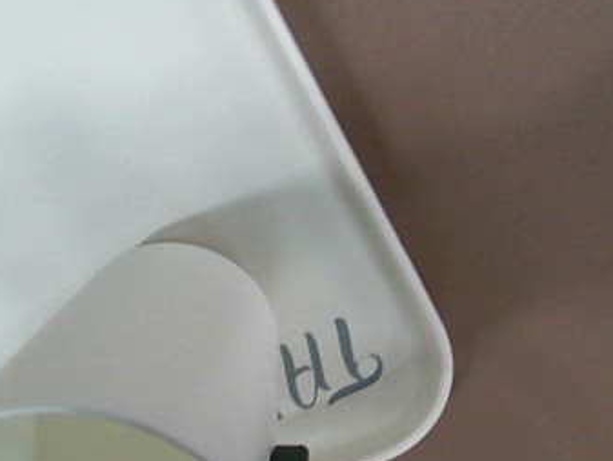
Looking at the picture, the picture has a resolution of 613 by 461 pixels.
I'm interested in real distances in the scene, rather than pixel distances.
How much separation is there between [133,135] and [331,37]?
0.062 meters

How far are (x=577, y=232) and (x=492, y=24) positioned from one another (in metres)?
0.064

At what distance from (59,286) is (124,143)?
0.051 m

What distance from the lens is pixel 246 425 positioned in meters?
0.142

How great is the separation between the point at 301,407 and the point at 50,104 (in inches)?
4.60

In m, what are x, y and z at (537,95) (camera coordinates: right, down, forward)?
(0.063, -0.037, 0.190)

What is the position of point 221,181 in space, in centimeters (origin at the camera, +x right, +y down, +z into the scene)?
(-2.4, -1.4, 20.1)

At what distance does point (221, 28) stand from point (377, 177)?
60 mm

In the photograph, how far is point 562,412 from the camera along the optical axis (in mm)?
217

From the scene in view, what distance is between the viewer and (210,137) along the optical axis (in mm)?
197

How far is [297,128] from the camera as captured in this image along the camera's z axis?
19.4 cm

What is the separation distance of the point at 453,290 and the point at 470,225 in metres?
0.021

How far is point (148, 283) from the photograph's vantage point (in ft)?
0.561

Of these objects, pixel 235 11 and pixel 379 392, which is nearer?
pixel 235 11

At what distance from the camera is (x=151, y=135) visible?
0.199 m

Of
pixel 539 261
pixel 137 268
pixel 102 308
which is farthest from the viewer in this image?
pixel 539 261

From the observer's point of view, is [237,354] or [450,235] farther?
[450,235]

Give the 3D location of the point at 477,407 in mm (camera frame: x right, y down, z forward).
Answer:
(53, 55, 219)

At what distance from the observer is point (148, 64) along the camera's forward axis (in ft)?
0.633

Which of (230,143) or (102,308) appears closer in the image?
(102,308)

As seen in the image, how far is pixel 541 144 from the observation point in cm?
19.4

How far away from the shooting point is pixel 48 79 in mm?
196

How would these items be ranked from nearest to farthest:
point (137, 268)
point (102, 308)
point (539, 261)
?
point (102, 308) → point (137, 268) → point (539, 261)
